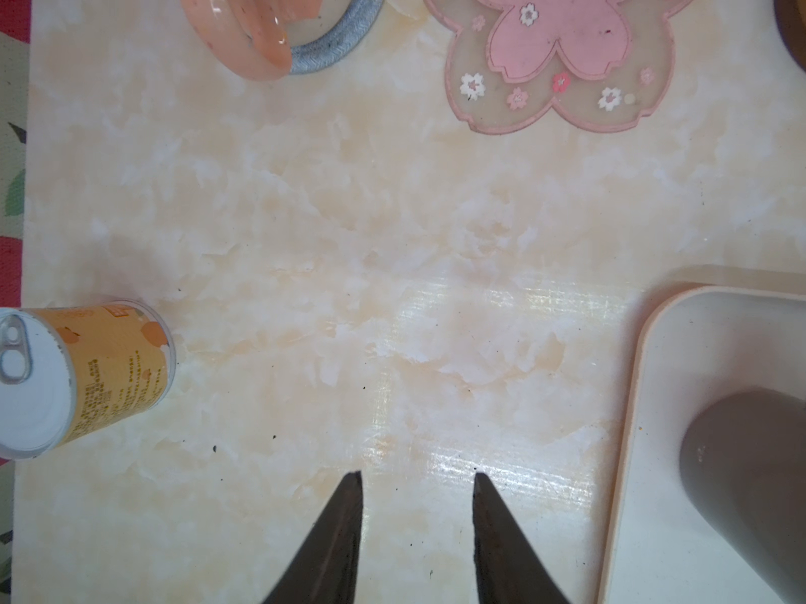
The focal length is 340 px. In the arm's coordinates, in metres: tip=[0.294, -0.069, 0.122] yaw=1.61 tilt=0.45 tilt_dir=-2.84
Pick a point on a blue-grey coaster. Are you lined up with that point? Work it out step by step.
Blue-grey coaster: at (341, 41)
Going straight down, the gripper lands at: (439, 378)
Gap right in the picture ≈ -0.056 m
Gap up in the picture ≈ 0.186 m
Picture right, in the arm's axes = (cos(yaw), sin(yaw)) = (cos(1.61), sin(1.61)) = (-0.039, 0.999)
Picture up, in the arm's axes = (-sin(yaw), cos(yaw)) = (-0.999, -0.039)
Move = gap right × picture right + gap up × picture up = -0.056 × (-0.039, 0.999) + 0.186 × (-0.999, -0.039) = (-0.184, -0.063) m
Goal = tip + move = (0.294, -0.069) + (-0.184, -0.063) = (0.110, -0.132) m
Length of the move = √((-0.184)² + (-0.063)²) = 0.194 m
Lined up (within 0.02 m)? 0.194 ≥ 0.02, so no
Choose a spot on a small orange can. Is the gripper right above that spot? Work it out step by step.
Small orange can: at (60, 377)
Going straight down, the gripper lands at: (439, 378)
Gap right in the picture ≈ -0.188 m
Gap up in the picture ≈ 0.010 m
Picture right, in the arm's axes = (cos(yaw), sin(yaw)) = (cos(1.61), sin(1.61)) = (-0.039, 0.999)
Picture up, in the arm's axes = (-sin(yaw), cos(yaw)) = (-0.999, -0.039)
Move = gap right × picture right + gap up × picture up = -0.188 × (-0.039, 0.999) + 0.010 × (-0.999, -0.039) = (-0.003, -0.188) m
Goal = tip + move = (0.294, -0.069) + (-0.003, -0.188) = (0.291, -0.257) m
Length of the move = √((-0.003)² + (-0.188)²) = 0.188 m
Lined up (within 0.02 m)? 0.188 ≥ 0.02, so no
